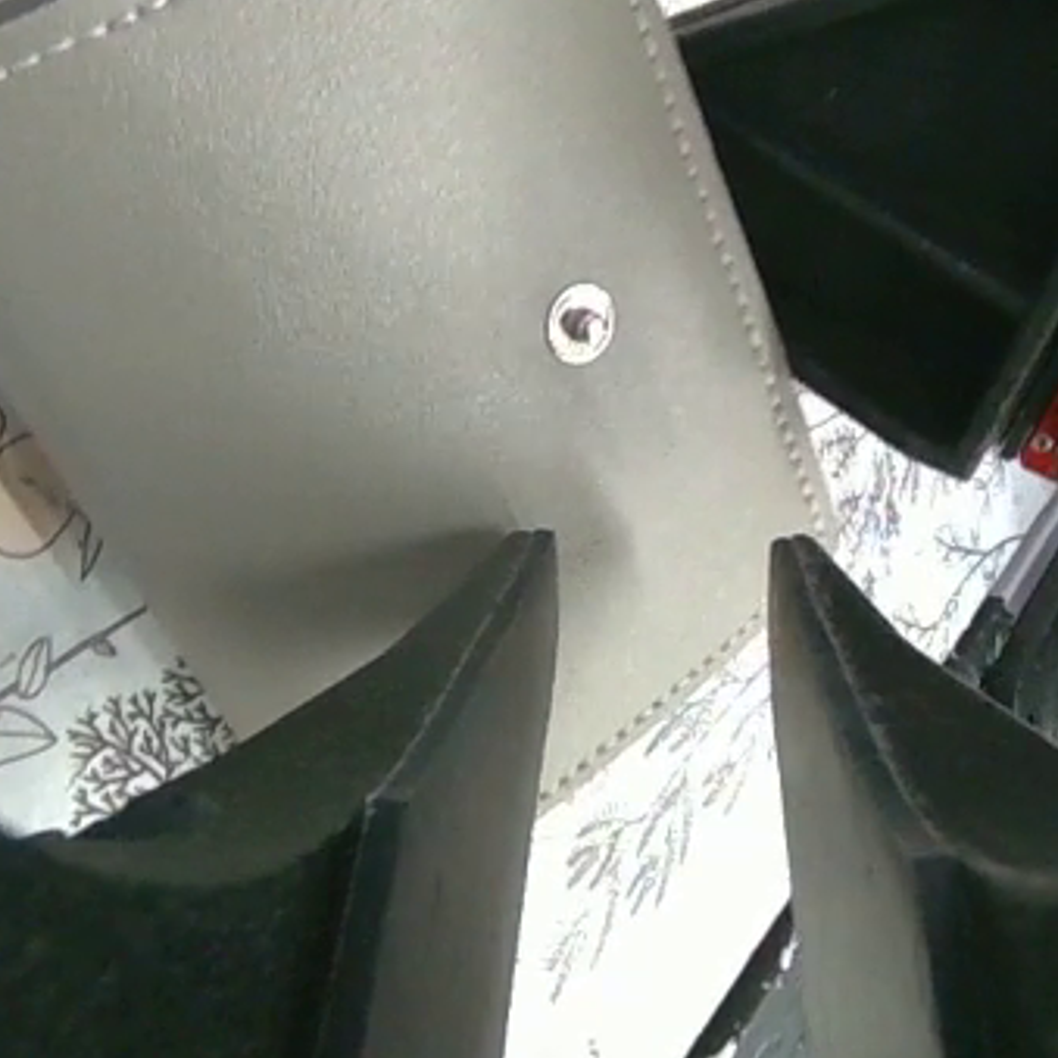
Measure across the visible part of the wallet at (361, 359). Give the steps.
Actual span ≈ 7.4 cm
Opposite edges: (72, 498), (723, 187)
Span in the image = √((723 − 72)² + (498 − 187)²) = 721 px
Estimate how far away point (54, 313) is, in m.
0.117
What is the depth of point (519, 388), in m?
0.140
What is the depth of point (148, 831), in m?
0.070
